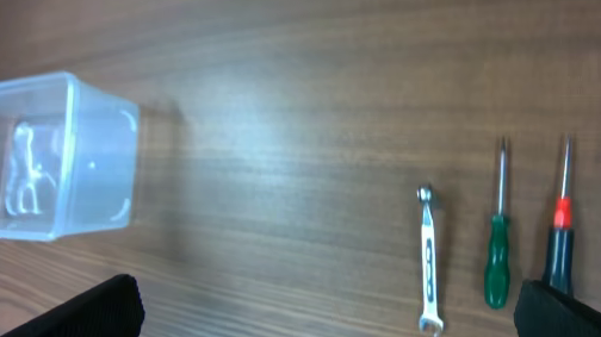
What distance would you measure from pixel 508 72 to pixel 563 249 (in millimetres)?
151

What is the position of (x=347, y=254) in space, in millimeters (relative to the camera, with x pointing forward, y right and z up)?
(368, 45, -81)

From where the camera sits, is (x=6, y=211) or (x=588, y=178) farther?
(x=6, y=211)

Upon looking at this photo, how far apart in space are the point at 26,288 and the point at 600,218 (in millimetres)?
696

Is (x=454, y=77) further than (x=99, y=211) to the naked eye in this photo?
No

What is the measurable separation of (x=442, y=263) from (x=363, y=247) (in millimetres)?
73

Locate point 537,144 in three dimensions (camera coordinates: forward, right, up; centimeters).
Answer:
(30.3, 19.5, 1.9)

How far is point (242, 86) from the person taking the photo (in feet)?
1.454

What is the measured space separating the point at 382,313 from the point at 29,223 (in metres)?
0.529

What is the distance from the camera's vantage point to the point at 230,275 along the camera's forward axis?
0.425 meters

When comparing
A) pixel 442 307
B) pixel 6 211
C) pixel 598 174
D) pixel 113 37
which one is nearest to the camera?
pixel 598 174

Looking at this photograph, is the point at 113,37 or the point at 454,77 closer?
the point at 454,77

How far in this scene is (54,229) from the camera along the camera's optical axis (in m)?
0.429

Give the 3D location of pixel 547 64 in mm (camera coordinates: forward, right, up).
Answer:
(304, 206, 86)

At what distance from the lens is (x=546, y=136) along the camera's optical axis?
0.300 m

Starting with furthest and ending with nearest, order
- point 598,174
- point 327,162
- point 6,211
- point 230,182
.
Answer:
point 6,211 > point 230,182 > point 327,162 > point 598,174

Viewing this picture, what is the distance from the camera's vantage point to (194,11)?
1.605ft

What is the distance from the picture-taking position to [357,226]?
0.366 meters

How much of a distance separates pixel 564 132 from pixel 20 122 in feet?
2.398

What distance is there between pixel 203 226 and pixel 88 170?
14.2 cm

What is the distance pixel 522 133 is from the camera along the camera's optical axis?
1.010 feet

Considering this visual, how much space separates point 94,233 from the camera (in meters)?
0.526

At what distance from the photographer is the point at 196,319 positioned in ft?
1.442
